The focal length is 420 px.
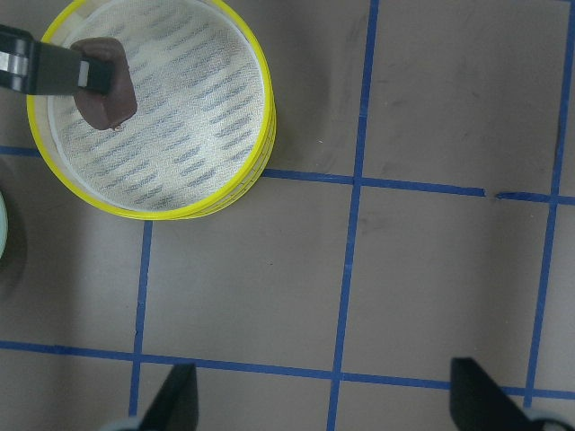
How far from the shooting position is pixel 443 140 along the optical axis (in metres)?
0.493

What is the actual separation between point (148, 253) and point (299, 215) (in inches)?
7.37

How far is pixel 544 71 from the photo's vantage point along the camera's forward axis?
489 millimetres

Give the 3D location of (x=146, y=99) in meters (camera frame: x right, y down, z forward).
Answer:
(-0.143, -0.111, 0.406)

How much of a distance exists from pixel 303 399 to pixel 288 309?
113 millimetres

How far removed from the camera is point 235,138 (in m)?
0.406

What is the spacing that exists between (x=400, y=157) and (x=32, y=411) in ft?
1.796

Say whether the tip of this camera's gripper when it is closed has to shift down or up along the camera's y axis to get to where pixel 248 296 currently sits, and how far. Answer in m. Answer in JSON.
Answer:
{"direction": "down", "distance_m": 0.042}

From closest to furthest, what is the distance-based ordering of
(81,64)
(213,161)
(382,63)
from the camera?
(81,64) < (213,161) < (382,63)

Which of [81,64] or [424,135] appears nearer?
[81,64]

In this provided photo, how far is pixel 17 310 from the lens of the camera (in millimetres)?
502

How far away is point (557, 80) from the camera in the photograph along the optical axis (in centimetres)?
49.0

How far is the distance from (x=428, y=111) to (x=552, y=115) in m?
0.149

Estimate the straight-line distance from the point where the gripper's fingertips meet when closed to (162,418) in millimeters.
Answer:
67

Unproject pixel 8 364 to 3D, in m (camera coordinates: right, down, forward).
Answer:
(-0.349, 0.186, 0.506)

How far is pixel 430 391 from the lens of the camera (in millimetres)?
508

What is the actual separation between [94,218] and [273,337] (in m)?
0.258

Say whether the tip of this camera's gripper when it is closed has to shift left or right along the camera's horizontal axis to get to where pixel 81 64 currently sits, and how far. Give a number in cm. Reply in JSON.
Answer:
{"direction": "left", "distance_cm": 15.0}

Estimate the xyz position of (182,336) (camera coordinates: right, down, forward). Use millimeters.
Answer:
(-134, 150, 504)

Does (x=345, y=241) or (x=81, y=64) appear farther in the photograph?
(x=345, y=241)

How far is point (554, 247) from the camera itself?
500 millimetres

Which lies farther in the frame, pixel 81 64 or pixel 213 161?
pixel 213 161

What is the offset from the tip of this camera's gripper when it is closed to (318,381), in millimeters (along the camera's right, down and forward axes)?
(20, 146, 348)

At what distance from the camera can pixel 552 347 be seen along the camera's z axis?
19.94 inches

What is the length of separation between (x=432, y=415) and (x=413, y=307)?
0.137 meters

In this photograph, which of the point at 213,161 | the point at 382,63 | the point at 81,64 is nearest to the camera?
the point at 81,64

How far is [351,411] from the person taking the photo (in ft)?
1.671
